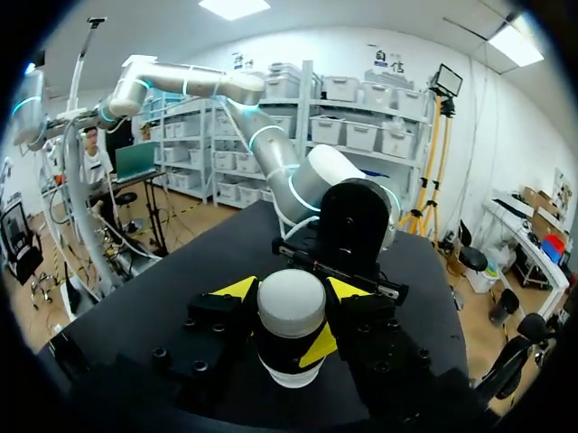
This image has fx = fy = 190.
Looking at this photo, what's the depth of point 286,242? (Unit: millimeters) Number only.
204
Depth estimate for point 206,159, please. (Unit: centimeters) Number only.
220.7
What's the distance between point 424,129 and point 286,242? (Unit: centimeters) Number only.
186.0
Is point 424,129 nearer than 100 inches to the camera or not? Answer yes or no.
Yes
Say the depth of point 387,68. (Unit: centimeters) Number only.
146.2
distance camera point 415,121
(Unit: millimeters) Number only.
1309
